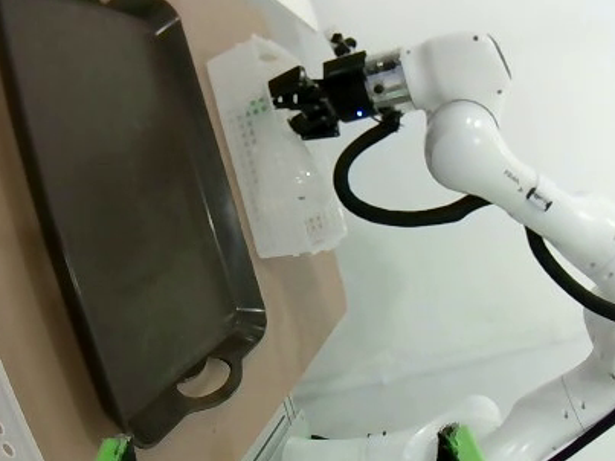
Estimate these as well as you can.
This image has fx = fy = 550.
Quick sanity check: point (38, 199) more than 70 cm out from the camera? Nope.
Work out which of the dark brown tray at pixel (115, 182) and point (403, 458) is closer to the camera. The dark brown tray at pixel (115, 182).
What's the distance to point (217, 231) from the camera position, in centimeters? 59.6 cm.
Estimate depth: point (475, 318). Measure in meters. 1.746 m.
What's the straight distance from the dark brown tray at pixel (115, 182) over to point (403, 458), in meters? 0.723 m.
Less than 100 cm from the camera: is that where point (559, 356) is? Nope.
